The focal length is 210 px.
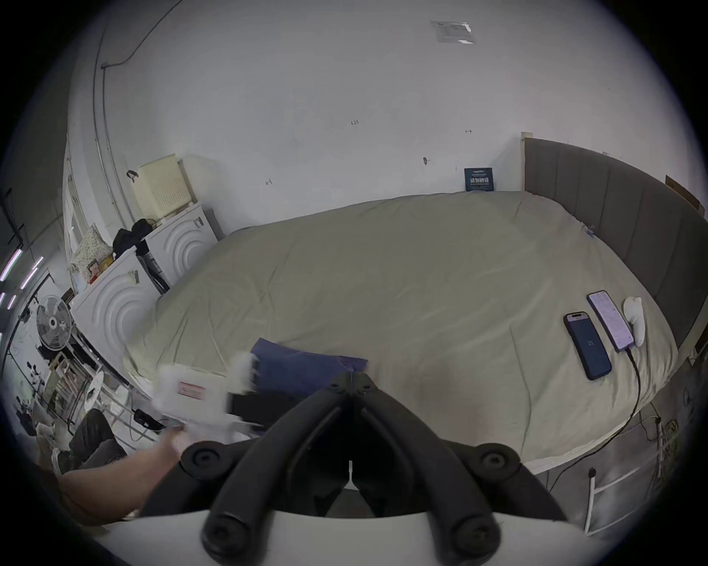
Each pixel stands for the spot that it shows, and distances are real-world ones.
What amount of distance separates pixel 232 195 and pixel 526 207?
5.871 feet

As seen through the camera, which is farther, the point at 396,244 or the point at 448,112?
the point at 448,112

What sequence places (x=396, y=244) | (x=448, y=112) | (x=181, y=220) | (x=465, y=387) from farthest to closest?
(x=181, y=220)
(x=448, y=112)
(x=396, y=244)
(x=465, y=387)

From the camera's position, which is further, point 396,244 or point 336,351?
point 396,244

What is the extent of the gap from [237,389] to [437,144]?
4.173 feet

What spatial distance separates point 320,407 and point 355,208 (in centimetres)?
109.0

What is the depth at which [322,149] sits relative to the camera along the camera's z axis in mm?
1045

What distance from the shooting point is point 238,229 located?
55.80 inches

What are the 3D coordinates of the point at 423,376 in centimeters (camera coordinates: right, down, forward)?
(11.0, 14.8, 29.9)

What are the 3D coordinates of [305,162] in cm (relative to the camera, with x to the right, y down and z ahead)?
(-29.4, -72.7, 110.5)

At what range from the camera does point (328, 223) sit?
961 mm

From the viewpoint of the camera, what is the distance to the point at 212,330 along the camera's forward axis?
0.508 m

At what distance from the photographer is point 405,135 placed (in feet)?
3.019

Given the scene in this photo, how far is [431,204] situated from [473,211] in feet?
0.697

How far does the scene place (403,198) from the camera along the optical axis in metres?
1.064

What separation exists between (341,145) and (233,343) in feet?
3.637

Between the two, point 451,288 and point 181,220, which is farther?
point 181,220

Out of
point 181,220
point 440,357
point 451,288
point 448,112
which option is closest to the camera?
point 440,357

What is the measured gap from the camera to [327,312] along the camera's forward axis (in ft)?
1.519

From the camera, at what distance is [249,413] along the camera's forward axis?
0.169 m

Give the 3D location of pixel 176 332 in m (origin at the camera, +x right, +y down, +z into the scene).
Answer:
(-0.624, 0.171, 0.549)

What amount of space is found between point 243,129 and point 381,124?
0.877 meters

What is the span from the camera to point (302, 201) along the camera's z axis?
4.152 ft
